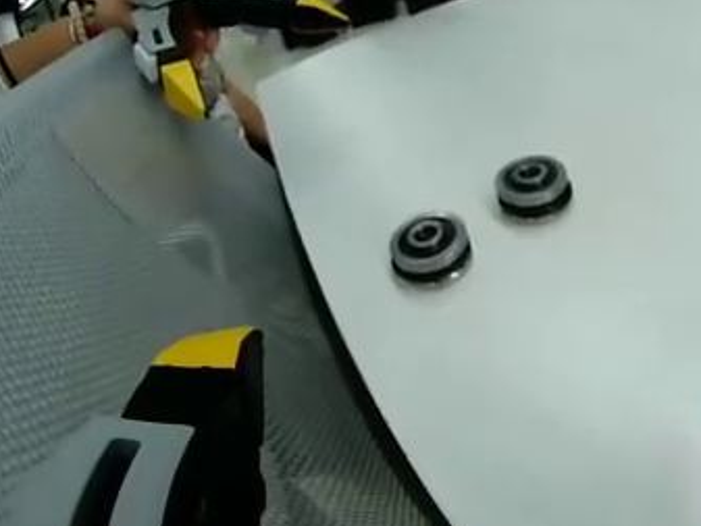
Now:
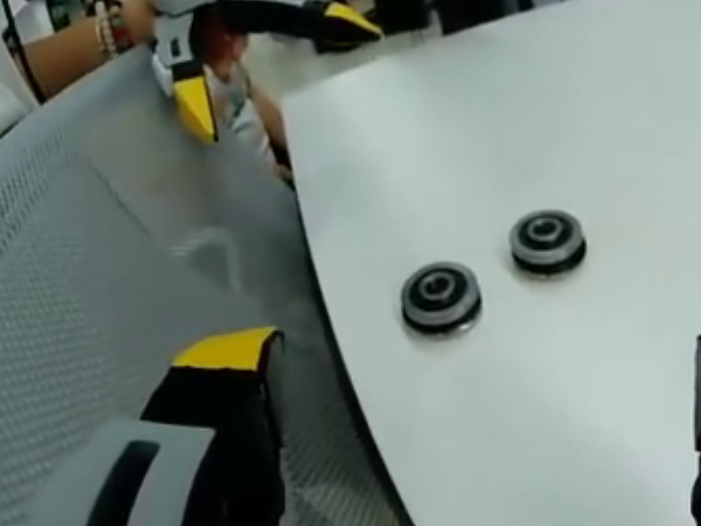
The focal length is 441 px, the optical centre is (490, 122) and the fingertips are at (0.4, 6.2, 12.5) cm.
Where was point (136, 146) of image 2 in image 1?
[118, 130]
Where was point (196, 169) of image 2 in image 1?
[182, 156]
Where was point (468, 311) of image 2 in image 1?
[458, 258]
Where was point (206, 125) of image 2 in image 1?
[196, 101]
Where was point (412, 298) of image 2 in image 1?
[401, 247]
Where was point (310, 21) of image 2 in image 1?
[282, 12]
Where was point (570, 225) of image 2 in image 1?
[555, 169]
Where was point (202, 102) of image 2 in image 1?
[191, 81]
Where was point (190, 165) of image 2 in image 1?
[176, 151]
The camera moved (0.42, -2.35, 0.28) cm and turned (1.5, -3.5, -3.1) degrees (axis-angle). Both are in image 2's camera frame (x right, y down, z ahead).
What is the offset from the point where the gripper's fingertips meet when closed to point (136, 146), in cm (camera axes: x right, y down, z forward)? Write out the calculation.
Match in image 1: (118, 130)
Lens distortion: too large to triangulate
Depth ≈ 21.9 cm
Right of the camera ≈ -23.0 cm
Down from the camera ≈ 1.5 cm
From the fingertips = (right, down, depth) − fingertips = (-23.0, 1.5, 21.9) − (0.4, 6.2, 12.5) = (-23.4, -4.7, 9.4) cm
If I closed now, would that point be between the fingertips? no
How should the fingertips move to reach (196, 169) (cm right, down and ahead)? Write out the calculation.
Match in image 1: (182, 156)
Lens distortion: too large to triangulate
Depth ≈ 26.8 cm
Right of the camera ≈ -21.3 cm
Down from the camera ≈ 3.4 cm
From the fingertips = (right, down, depth) − fingertips = (-21.3, 3.4, 26.8) − (0.4, 6.2, 12.5) = (-21.7, -2.8, 14.3) cm
If I closed now, would that point be between the fingertips? no
